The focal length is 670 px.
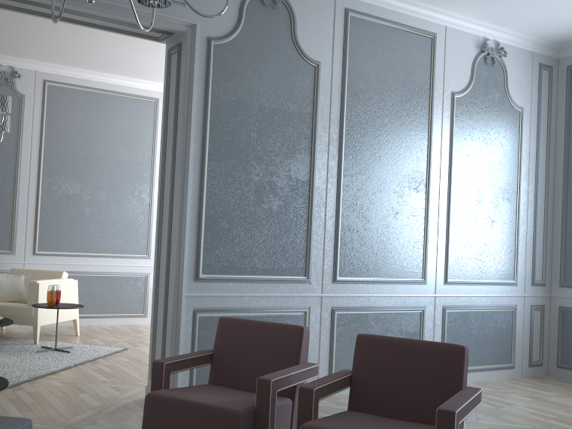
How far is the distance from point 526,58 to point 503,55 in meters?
0.32

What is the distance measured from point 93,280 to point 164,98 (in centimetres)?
366

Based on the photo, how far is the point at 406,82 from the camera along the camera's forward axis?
4782mm

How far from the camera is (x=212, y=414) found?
2.49m

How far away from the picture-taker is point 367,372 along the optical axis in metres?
2.70

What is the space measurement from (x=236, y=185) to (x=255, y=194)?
0.48ft

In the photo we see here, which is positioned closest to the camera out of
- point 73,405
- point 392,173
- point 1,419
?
point 1,419

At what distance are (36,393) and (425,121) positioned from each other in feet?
10.5

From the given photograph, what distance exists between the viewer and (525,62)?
5.49m

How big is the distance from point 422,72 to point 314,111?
1.03 meters

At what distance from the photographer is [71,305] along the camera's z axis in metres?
5.52

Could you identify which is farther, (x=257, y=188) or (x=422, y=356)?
(x=257, y=188)

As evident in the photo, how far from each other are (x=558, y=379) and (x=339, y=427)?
378cm

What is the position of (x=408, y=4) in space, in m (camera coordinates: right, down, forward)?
(0.87, -1.49, 4.77)

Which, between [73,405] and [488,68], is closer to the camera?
[73,405]

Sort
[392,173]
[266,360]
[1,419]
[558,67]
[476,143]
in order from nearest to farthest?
[1,419], [266,360], [392,173], [476,143], [558,67]

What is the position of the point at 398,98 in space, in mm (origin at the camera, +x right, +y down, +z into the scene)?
(792, -817, 4736)

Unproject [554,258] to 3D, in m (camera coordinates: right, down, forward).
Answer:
(2.24, 0.37, 5.63)

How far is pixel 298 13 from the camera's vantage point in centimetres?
428

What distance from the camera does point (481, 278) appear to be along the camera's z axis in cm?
518

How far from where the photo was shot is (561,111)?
566cm

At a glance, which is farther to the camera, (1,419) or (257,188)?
(257,188)

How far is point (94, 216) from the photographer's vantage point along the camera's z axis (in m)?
7.20
